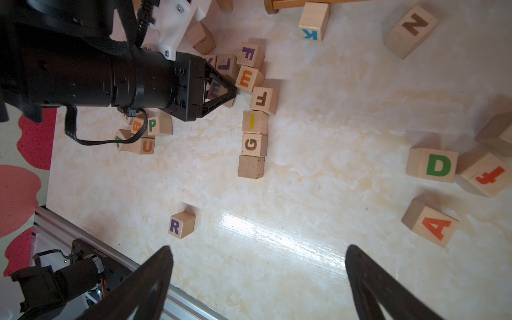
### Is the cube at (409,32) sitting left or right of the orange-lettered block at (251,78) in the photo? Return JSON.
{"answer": "right"}

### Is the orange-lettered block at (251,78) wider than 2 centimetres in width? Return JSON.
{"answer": true}

